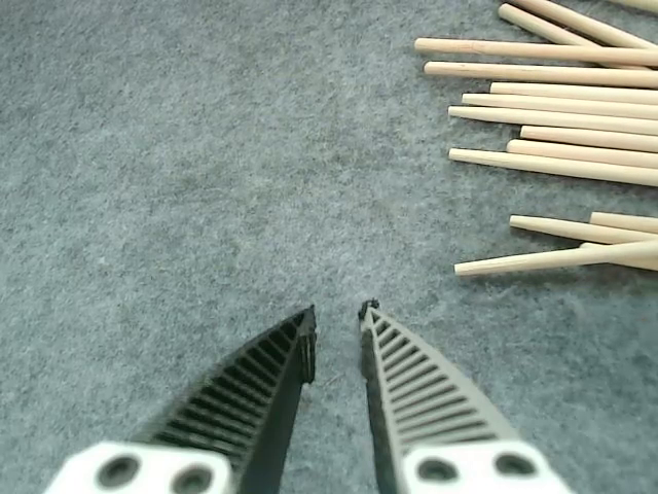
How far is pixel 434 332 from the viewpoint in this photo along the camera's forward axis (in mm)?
162

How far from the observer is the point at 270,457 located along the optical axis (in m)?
0.093

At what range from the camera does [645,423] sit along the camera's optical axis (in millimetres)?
133

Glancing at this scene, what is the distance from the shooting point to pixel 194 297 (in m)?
0.200

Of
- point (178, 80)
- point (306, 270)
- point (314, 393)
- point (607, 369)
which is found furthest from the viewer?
point (178, 80)

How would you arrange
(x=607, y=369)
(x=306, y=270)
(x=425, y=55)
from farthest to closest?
(x=425, y=55)
(x=306, y=270)
(x=607, y=369)

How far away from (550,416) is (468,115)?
11.5 centimetres

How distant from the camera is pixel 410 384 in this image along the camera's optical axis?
0.319 ft

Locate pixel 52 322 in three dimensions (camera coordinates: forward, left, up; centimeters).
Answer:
(22.1, 13.1, -3.7)

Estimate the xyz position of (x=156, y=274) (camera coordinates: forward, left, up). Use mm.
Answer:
(212, 78, -13)

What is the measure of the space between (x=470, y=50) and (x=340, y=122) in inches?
2.43

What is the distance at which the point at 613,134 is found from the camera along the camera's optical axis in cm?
16.2

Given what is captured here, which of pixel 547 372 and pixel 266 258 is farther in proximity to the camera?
pixel 266 258

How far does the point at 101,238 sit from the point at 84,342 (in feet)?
0.170

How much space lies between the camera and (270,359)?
0.354 feet

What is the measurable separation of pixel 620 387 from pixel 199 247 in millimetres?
166

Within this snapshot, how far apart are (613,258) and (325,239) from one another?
0.101m

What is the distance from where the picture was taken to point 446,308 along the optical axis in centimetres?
16.4

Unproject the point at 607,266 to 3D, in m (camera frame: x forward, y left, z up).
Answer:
(0.152, -0.091, -0.007)

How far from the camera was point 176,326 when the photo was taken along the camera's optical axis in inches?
7.77

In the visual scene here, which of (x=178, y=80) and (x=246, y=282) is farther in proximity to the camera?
(x=178, y=80)

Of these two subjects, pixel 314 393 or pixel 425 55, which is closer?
pixel 314 393

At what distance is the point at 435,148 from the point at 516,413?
103mm
